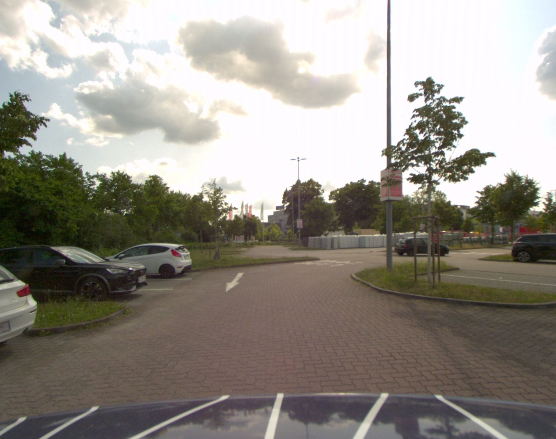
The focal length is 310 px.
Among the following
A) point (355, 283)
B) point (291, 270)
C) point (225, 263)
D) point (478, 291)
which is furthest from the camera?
point (225, 263)

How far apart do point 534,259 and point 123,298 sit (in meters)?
19.6

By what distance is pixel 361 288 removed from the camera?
938 centimetres

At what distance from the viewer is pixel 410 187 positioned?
815 centimetres

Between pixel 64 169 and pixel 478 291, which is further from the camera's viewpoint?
pixel 64 169

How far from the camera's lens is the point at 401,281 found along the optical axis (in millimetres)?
9475

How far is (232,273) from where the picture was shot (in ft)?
47.7

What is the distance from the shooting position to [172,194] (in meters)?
63.2

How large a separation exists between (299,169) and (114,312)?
38440 millimetres

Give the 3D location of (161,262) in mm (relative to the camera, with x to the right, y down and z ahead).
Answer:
(-4743, 1783, 12502)

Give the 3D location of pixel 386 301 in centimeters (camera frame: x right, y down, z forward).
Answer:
(278, 210, 772)

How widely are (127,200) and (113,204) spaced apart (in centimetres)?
227

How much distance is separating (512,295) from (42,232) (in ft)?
64.6

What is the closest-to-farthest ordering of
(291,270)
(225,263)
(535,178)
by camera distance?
(291,270), (225,263), (535,178)

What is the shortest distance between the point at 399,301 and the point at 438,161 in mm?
3641

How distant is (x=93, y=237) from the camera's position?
73.2ft

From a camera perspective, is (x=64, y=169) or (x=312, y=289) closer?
(x=312, y=289)

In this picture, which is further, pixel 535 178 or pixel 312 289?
pixel 535 178

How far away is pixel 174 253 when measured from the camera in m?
12.7

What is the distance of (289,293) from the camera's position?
9.01 meters

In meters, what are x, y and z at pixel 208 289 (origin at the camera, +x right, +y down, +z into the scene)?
(-2.34, 2.40, 10.29)

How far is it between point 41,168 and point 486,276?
119 feet

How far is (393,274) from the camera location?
33.6ft
